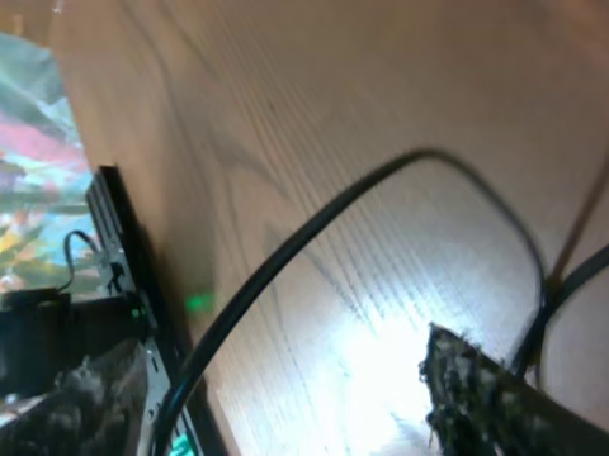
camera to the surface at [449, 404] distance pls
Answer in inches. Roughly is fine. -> 3
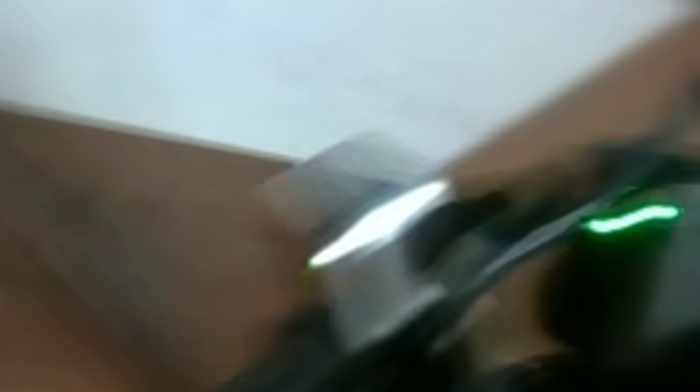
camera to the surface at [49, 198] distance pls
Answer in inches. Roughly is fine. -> 25
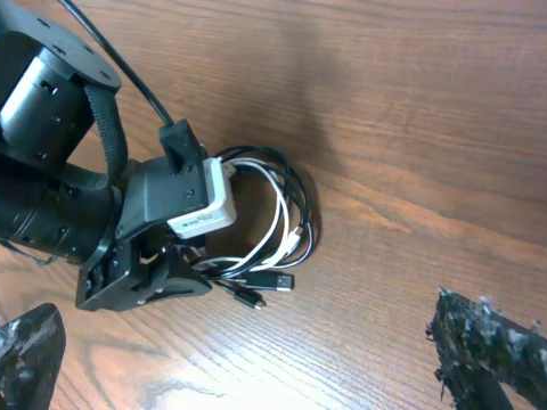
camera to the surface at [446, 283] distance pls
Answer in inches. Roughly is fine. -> 11
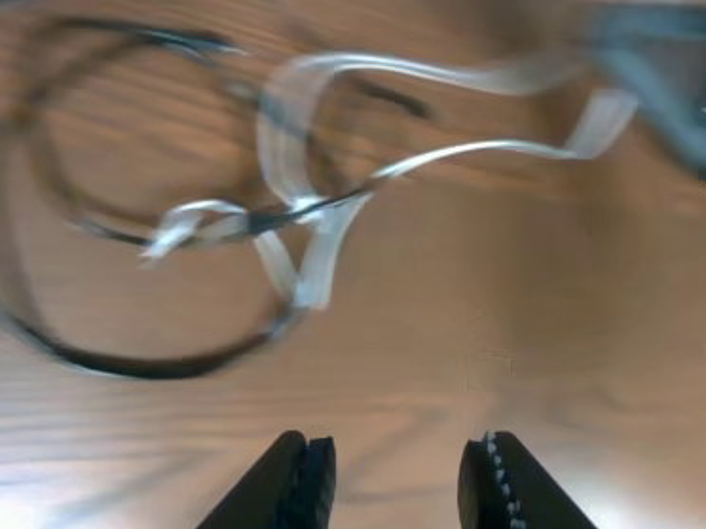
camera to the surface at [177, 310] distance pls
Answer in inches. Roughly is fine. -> 15
